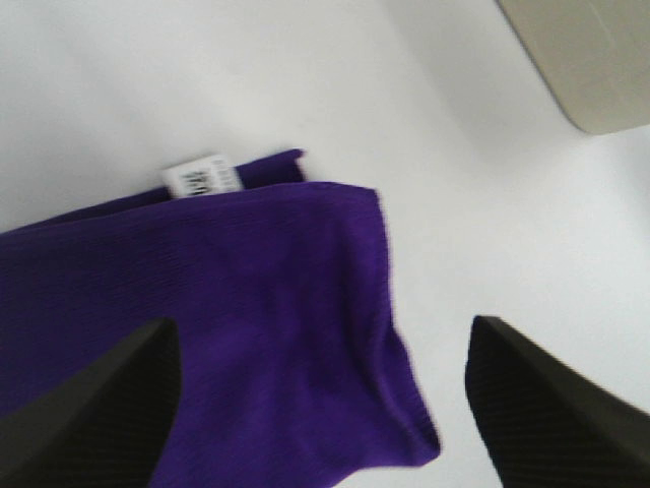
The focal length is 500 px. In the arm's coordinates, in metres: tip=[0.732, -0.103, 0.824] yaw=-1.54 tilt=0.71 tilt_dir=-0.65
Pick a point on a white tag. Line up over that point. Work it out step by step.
White tag: pixel (200, 178)
Where the gripper would land: (211, 334)
Gap right in the picture ≈ -0.006 m
Gap up in the picture ≈ 0.062 m
Picture right, in the arm's axes = (cos(yaw), sin(yaw)) = (cos(-1.54), sin(-1.54)) = (0.031, -1.000)
Picture up, in the arm's axes = (-sin(yaw), cos(yaw)) = (1.000, 0.031)
Move = gap right × picture right + gap up × picture up = -0.006 × (0.031, -1.000) + 0.062 × (1.000, 0.031) = (0.062, 0.008) m
New position = tip + move = (0.732, -0.103) + (0.062, 0.008) = (0.794, -0.095) m
Distance to move = √(0.062² + 0.008²) = 0.063 m
Lined up to begin with (within 0.02 m)? 0.063 ≥ 0.02, so no
